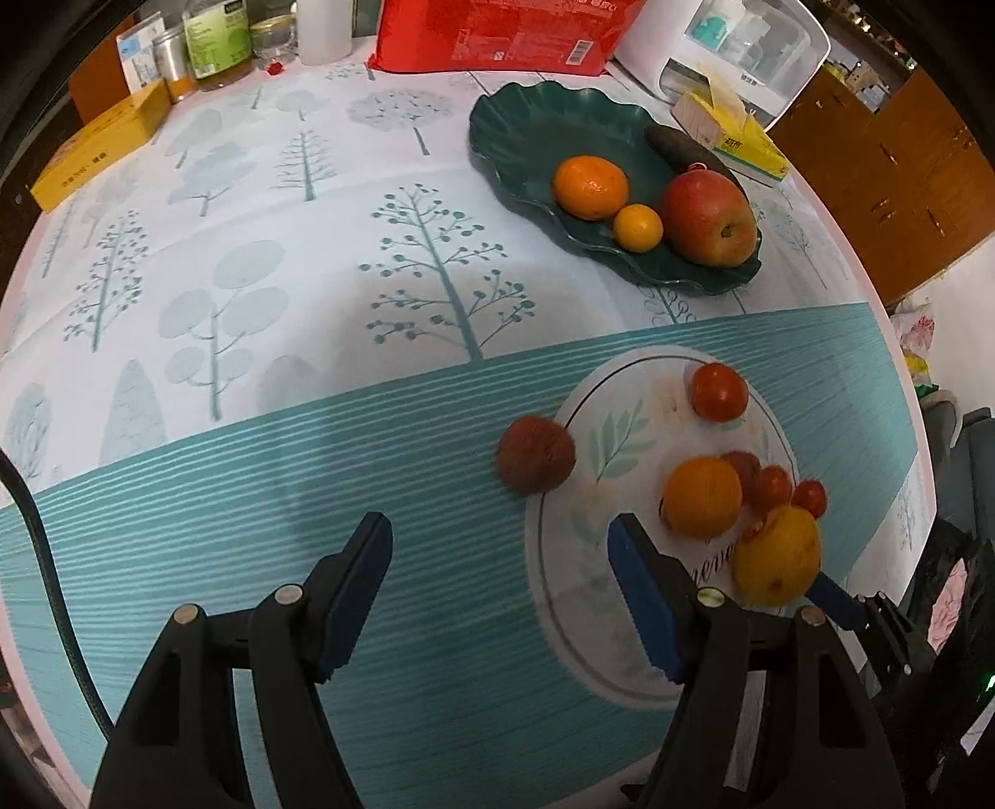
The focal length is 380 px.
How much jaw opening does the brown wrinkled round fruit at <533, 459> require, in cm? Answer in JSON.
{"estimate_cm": 3.1}
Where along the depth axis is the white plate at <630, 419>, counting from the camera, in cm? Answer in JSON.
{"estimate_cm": 18.7}
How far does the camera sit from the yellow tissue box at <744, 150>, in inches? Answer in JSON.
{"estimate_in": 11.1}
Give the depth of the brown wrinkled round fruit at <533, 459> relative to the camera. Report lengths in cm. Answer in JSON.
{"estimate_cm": 14.5}
